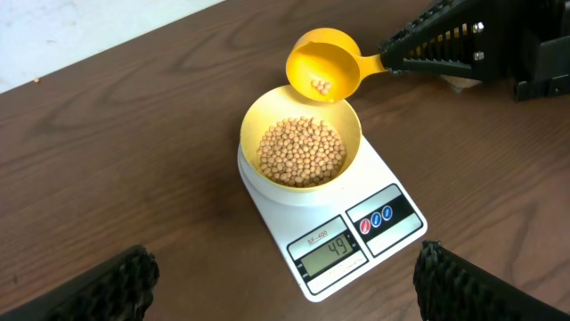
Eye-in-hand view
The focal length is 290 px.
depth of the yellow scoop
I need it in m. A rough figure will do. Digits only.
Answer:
0.25
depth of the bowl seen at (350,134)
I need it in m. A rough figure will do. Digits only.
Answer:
0.30
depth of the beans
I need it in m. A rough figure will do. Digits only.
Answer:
0.31
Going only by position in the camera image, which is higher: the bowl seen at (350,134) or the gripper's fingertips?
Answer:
the bowl seen at (350,134)
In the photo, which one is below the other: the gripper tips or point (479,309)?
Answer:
point (479,309)
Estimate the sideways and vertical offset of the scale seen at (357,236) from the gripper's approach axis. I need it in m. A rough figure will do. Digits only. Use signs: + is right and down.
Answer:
(0.07, 0.13)
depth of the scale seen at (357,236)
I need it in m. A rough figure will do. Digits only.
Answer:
0.30
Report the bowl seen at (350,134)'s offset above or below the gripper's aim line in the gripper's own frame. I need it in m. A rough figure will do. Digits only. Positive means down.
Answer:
0.04
